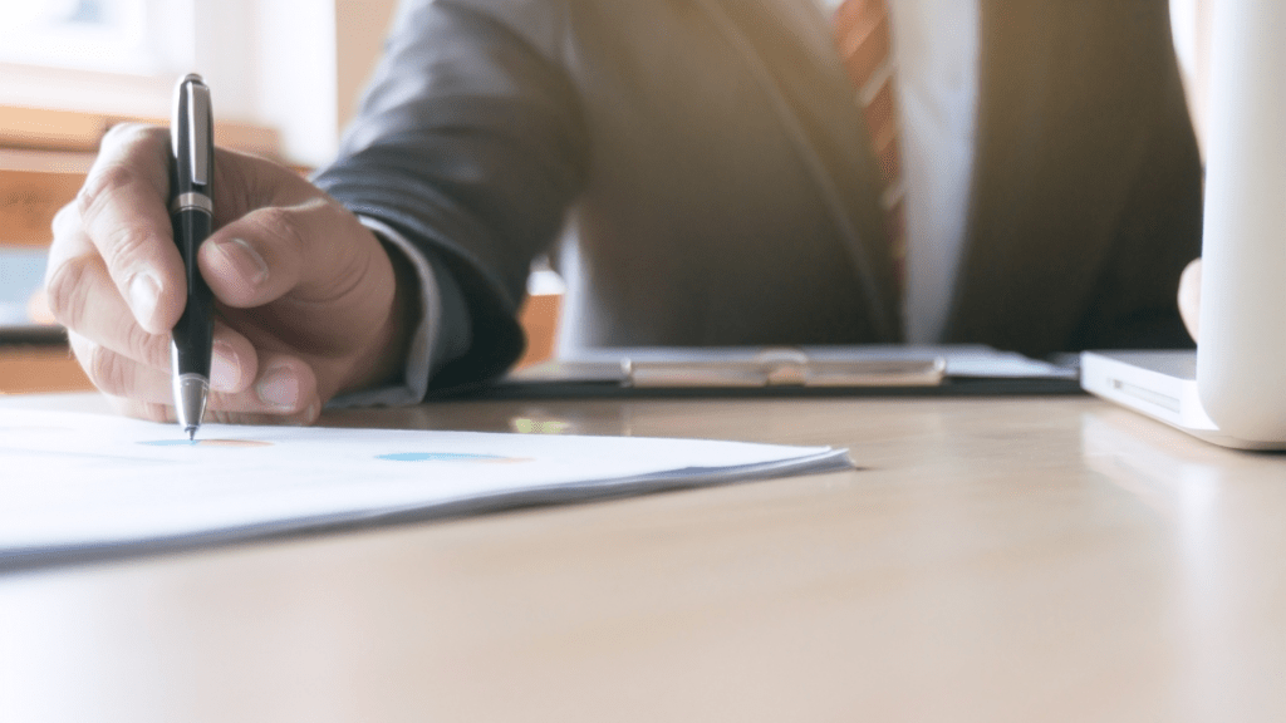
Tell me which of the black pen located at x=191, y=241 and point x=1279, y=271 sits nearer to the lens.
=> Point x=1279, y=271.
What depth does the camera see the pen clip located at x=192, y=133 at? Round it.
=> 0.47 m.
Point x=1216, y=363 or point x=408, y=300: which one is farther away from the camera?
=> Point x=408, y=300.
What distance separates point x=1264, y=161 from the camera? Round it.
=> 0.36 m.
